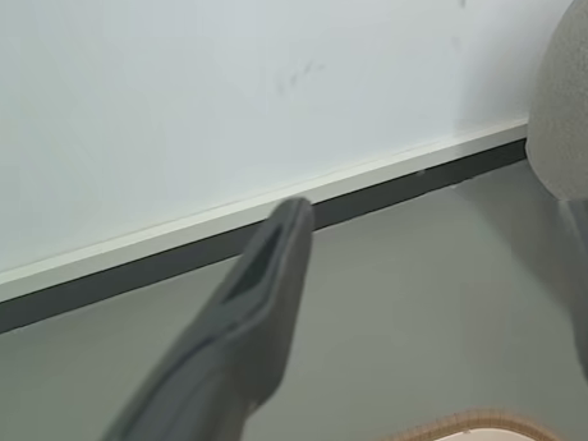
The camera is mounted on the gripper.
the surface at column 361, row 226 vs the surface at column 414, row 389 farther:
The surface at column 361, row 226
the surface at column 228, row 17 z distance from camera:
574 millimetres
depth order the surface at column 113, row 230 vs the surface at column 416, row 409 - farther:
The surface at column 113, row 230
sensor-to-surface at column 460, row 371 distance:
591 millimetres
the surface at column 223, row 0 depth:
564 millimetres
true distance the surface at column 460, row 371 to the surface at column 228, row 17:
399 millimetres
